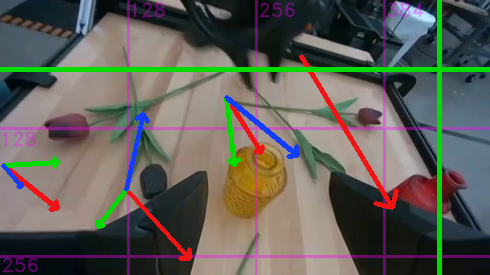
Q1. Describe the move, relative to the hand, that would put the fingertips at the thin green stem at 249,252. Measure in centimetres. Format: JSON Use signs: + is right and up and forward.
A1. {"right_cm": -0.8, "up_cm": -18.2, "forward_cm": 13.9}

